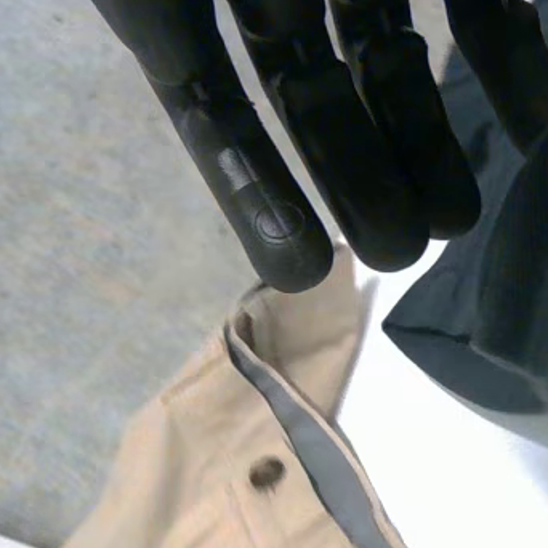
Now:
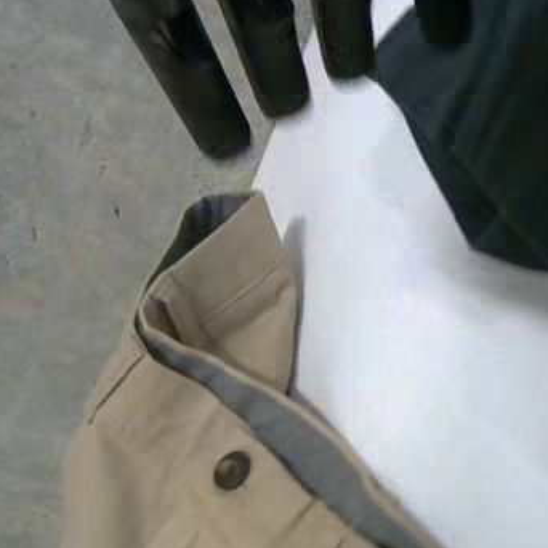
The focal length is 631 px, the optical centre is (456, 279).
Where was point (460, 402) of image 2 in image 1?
[472, 462]
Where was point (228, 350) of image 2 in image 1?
[288, 371]
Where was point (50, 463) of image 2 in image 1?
[98, 435]
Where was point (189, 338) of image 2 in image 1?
[261, 353]
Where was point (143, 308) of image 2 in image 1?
[233, 318]
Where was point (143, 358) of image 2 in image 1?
[223, 359]
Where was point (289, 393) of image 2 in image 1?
[329, 422]
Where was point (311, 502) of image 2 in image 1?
[325, 517]
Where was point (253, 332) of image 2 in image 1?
[313, 363]
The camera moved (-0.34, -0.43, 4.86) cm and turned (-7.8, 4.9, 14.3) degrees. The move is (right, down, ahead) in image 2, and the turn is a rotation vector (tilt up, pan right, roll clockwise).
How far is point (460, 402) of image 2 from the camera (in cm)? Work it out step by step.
Match in image 1: (472, 462)
Lens distortion: small
Corrected for the turn = (472, 462) rotated by (7.8, -4.9, -14.3) degrees = (452, 370)
Shift in y = 370 - 402 = -32 px
Pixels from centre = 370 - 279 = 91 px
Depth = (focal length * move down - pixels from centre * move ahead) / shift = (631 * (-0.43) - 91 * 4.86) / (-32) = (-271.33 - 442.26) / (-32) = -713.59 / (-32) = 22.3 cm
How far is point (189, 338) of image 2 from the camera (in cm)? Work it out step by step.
Match in image 1: (261, 353)
Lens distortion: small
Corrected for the turn = (261, 353) rotated by (7.8, -4.9, -14.3) degrees = (218, 322)
Shift in x = 218 - 189 = 29 px
Pixels from centre = 218 - 456 = -238 px
Depth = (focal length * move right - pixels from centre * move ahead) / shift = (631 * (-0.34) - (-238) * 4.86) / 29 = (-214.54 - (-1156.68)) / 29 = 942.14 / 29 = 32.5 cm
